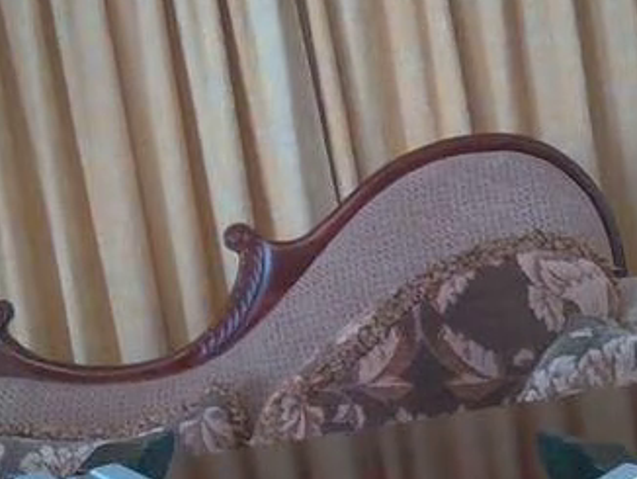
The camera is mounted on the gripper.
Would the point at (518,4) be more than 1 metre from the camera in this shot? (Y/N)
Y
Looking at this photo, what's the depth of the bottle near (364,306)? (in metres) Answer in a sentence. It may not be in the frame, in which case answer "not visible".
not visible
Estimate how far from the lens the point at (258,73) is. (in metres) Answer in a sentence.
It's 2.12 metres away.
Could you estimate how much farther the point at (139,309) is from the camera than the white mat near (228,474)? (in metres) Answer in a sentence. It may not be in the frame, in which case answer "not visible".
not visible
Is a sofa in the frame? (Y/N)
Y
